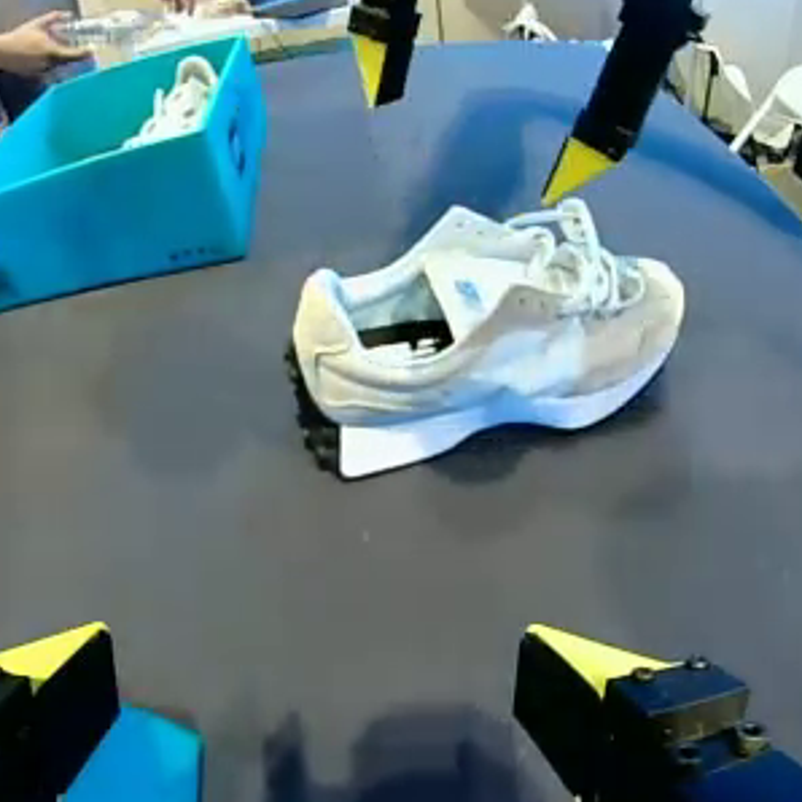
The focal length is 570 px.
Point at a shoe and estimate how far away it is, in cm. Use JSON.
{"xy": [488, 326], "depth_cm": 29.0}
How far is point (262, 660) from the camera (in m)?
0.30
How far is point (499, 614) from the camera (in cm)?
29.0
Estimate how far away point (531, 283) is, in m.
0.28
